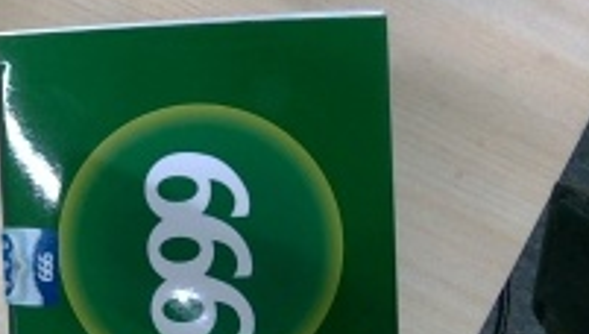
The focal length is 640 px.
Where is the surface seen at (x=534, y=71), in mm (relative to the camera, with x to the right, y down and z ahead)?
(71, -29, 204)

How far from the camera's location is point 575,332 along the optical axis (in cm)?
9.2

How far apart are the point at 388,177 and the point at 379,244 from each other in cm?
1.3

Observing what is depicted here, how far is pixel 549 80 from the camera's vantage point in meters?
0.205

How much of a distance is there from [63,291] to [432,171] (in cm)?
12.2

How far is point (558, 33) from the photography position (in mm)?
204

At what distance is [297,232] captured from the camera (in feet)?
0.396

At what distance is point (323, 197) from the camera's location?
4.77 inches

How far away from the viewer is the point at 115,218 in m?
0.117

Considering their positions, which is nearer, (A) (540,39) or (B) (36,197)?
(B) (36,197)

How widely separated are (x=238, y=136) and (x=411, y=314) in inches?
4.26

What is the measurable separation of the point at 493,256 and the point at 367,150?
0.099 meters

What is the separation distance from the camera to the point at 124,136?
0.381 feet

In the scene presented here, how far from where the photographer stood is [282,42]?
0.119m

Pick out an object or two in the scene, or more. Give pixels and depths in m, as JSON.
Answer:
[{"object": "green box", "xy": [197, 238], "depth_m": 0.118}]

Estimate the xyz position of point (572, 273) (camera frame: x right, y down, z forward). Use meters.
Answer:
(0.036, 0.014, 0.090)

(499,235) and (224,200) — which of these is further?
(499,235)
